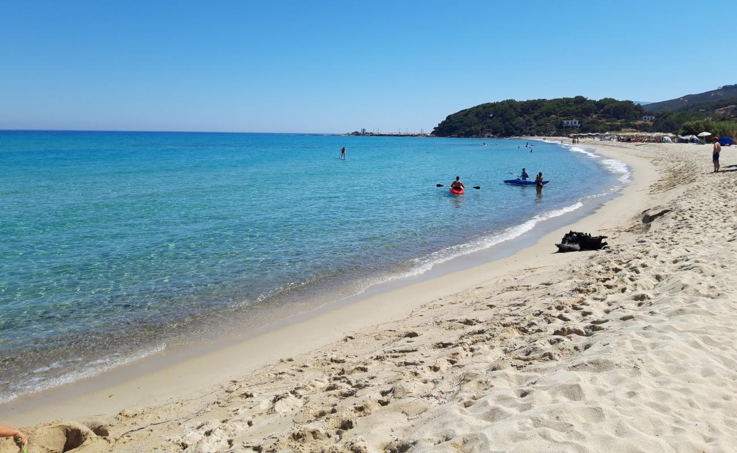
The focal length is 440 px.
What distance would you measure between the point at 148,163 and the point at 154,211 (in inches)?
1282

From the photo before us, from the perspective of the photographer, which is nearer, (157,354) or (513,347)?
(513,347)

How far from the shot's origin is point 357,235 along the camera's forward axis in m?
14.2

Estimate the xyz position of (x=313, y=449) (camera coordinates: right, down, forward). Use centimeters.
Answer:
(-44, 177, 349)

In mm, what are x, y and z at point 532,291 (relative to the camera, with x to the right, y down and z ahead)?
(2815, 1127, 7605)

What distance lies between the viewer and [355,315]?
7.98 metres

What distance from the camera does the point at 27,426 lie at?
4.95 metres

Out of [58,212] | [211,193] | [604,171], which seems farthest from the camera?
[604,171]

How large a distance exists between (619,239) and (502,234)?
3867 mm

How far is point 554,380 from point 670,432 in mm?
946

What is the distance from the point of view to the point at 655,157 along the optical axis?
43219 millimetres

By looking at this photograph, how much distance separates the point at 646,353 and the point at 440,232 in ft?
35.7

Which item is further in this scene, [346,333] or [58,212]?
[58,212]

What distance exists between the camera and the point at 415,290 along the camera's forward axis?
9.24 meters

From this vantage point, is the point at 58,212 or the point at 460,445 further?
the point at 58,212

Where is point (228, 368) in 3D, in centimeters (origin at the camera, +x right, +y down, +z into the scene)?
(-196, 199, 620)

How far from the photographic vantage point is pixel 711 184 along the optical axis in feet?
57.8

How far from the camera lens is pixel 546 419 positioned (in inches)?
129

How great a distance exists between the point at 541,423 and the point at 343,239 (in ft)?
35.2

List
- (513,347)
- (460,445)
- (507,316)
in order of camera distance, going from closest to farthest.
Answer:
(460,445), (513,347), (507,316)

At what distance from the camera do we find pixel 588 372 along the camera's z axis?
3936mm

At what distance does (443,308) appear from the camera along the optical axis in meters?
7.69

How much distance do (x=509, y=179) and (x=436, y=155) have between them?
128 feet
